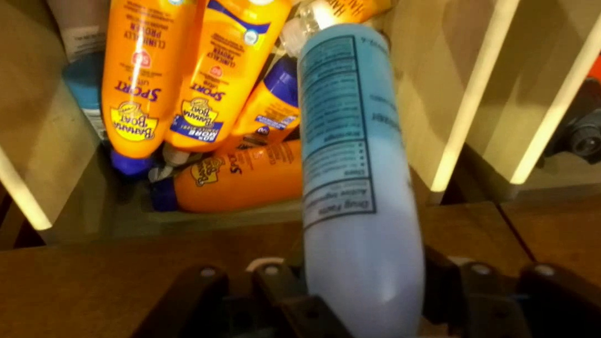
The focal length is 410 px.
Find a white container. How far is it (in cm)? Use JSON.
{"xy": [361, 228], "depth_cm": 12.3}
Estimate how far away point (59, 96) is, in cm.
32.0
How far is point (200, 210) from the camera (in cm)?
39.2
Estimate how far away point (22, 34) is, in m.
0.28
